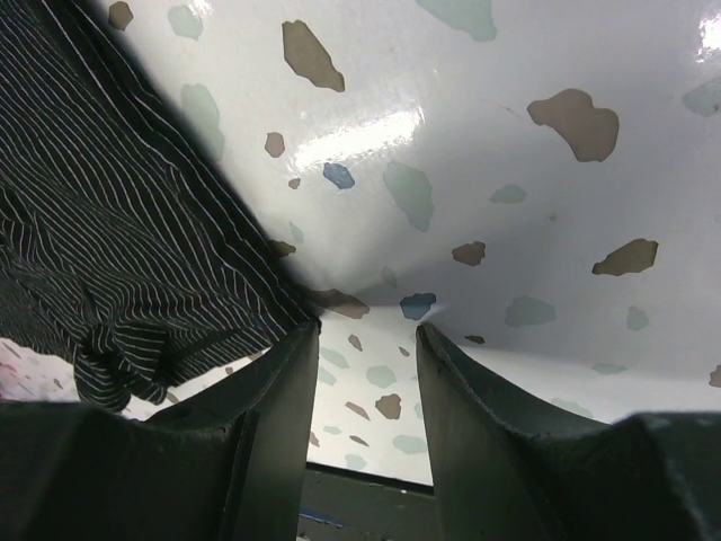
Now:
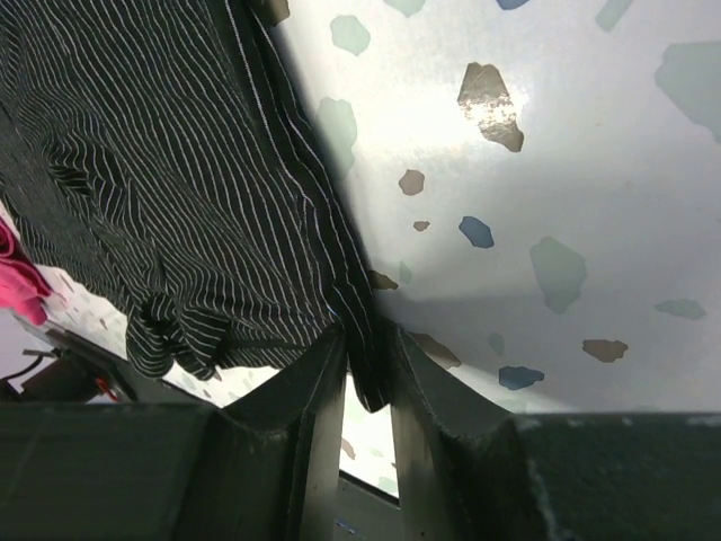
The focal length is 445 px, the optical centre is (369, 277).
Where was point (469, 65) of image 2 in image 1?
[283, 25]
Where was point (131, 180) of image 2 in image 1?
[35, 212]
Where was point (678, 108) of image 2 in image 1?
[440, 20]
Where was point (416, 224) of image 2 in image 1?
[290, 183]
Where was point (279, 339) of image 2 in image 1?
[211, 331]
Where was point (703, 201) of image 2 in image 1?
[486, 93]
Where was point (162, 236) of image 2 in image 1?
[79, 260]
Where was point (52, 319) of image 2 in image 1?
[8, 397]
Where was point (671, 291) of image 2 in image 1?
[496, 181]
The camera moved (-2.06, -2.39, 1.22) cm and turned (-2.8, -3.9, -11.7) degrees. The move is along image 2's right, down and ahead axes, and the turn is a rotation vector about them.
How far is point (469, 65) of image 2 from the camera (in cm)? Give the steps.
Same point in image 1: (283, 25)
Lens distortion: small
Without the rotation = (283, 25) rotated by (2.8, 3.9, 11.7) degrees = (368, -12)
Disparity in x = 368 - 469 = -101 px
Pixels from centre = 368 - 369 = -1 px
Depth = (focal length × move right - pixels from centre × move ahead) / disparity = (445 × (-2.06) - (-1) × 1.22) / (-101) = (-916.7 - (-1.22)) / (-101) = -915.48 / (-101) = 9.1 cm
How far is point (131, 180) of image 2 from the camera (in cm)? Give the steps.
Same point in image 1: (35, 212)
Lens distortion: small
Without the rotation = (35, 212) rotated by (2.8, 3.9, 11.7) degrees = (98, 132)
Disparity in y = 132 - 180 = -48 px
Pixels from centre = 132 - 277 = -145 px
Depth = (focal length × move down - pixels from centre × move ahead) / disparity = (445 × (-2.39) - (-145) × 1.22) / (-48) = (-1063.55 - (-176.9)) / (-48) = -886.65 / (-48) = 18.5 cm
